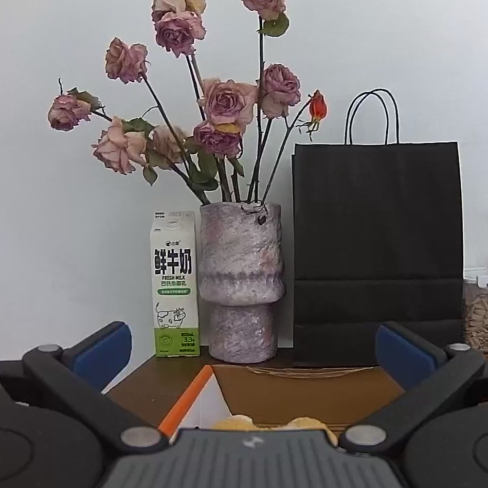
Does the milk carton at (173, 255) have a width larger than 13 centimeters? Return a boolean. False
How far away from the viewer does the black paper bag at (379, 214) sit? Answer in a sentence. The black paper bag at (379, 214) lies at roughly 53.8 centimeters from the camera.
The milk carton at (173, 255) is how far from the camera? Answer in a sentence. Looking through the camera, the milk carton at (173, 255) is about 59.3 centimeters away.
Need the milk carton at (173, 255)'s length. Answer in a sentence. The actual length of the milk carton at (173, 255) is close to 23.5 centimeters.
